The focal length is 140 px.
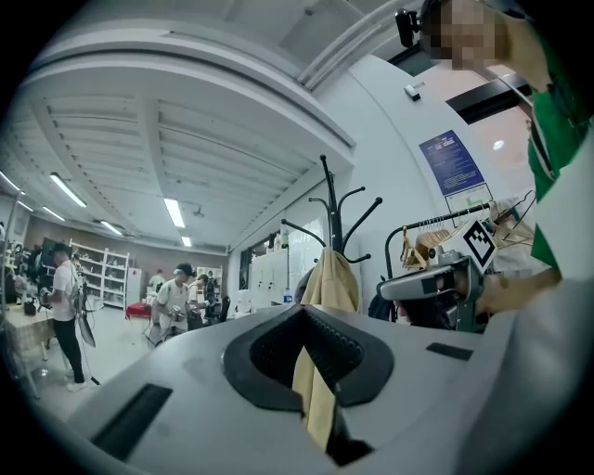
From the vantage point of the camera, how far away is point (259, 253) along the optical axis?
12.152ft

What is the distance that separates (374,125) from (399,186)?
0.773 meters

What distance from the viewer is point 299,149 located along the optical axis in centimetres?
111.4

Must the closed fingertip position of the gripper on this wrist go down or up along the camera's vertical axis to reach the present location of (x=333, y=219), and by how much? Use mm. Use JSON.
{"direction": "up", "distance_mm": 120}

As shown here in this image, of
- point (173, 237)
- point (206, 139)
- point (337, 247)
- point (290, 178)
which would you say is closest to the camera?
point (337, 247)

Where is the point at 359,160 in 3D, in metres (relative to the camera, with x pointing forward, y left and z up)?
(1.229, -0.597, 0.765)

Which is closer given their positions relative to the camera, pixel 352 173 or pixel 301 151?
pixel 301 151

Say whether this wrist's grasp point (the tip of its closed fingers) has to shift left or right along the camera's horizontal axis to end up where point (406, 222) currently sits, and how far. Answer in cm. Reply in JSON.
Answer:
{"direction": "right", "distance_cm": 73.7}

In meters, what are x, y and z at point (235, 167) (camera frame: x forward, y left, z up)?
(1.578, 0.813, 0.881)

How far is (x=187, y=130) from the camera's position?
38.26 inches

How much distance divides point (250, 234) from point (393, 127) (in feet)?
10.650

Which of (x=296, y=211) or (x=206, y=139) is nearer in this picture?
(x=206, y=139)

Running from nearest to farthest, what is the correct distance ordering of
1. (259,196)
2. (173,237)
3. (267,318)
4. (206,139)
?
(267,318), (206,139), (259,196), (173,237)

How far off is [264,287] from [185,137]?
1813 mm

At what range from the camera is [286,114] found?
32.27 inches

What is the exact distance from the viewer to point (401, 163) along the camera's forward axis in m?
0.888

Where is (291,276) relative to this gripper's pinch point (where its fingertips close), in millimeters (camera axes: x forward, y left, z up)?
(956, 67, -253)

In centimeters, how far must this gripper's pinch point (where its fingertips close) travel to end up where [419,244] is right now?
78.5

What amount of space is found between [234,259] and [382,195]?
4612 mm

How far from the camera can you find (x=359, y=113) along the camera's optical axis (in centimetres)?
125.9

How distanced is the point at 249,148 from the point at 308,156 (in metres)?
0.692

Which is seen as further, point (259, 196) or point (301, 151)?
point (259, 196)

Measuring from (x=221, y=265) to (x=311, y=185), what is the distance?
14.182ft

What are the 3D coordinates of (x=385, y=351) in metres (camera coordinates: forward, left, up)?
(0.040, -0.033, -0.044)

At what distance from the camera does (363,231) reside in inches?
43.46

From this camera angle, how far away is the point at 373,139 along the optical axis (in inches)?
43.65

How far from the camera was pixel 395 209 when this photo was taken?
0.907m
